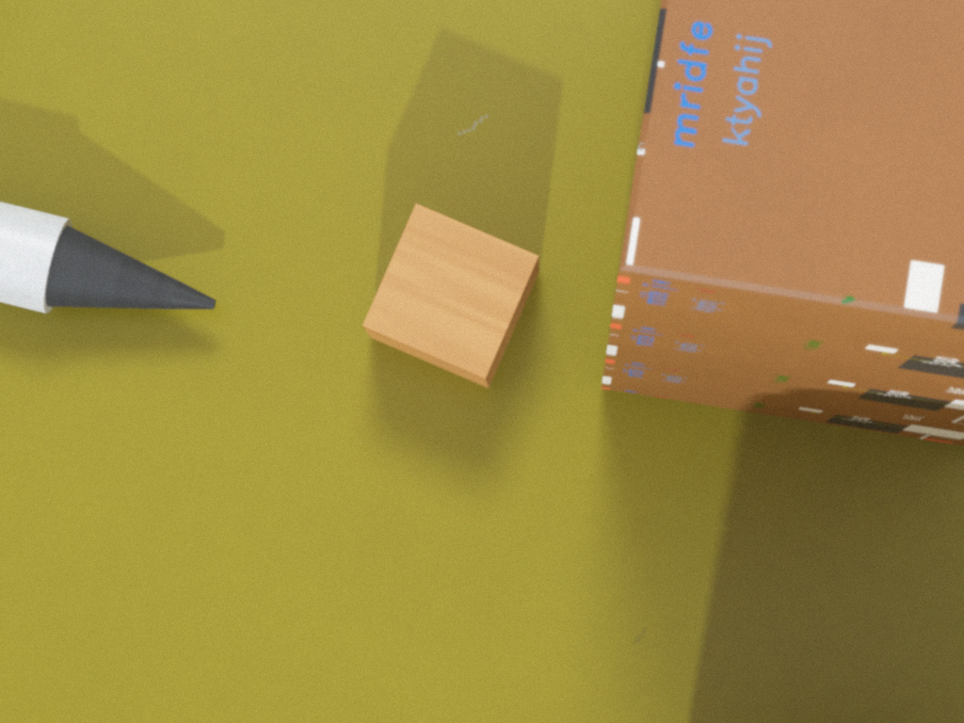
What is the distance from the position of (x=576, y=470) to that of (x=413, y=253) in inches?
2.05

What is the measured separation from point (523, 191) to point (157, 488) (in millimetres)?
86

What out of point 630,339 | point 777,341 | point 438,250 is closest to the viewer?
point 777,341

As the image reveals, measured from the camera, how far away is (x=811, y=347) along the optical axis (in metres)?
0.442

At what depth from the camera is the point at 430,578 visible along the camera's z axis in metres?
0.579

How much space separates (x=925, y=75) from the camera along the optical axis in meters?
0.384

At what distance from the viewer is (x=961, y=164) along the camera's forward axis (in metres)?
0.383

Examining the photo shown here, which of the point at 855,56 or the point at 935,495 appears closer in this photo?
the point at 855,56

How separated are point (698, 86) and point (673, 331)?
2.83 inches

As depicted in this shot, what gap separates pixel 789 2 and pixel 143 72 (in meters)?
0.226

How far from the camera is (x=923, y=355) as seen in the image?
1.402 feet

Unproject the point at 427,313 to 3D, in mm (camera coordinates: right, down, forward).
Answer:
(-9, -8, 560)

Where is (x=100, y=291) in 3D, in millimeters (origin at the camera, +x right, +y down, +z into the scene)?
(-68, -13, 572)

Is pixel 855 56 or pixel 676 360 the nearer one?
pixel 855 56

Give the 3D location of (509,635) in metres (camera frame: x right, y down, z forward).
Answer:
(0.005, 0.050, 0.578)

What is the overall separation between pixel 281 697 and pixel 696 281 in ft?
0.710

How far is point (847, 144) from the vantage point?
1.258 ft

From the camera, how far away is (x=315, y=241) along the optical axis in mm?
585

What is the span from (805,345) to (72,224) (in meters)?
0.185

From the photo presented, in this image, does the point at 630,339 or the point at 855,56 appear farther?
the point at 630,339

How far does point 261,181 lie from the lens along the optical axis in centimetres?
58.6

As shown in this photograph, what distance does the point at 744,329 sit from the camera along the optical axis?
0.432 m

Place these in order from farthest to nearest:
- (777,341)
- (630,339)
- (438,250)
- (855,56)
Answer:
1. (438,250)
2. (630,339)
3. (777,341)
4. (855,56)
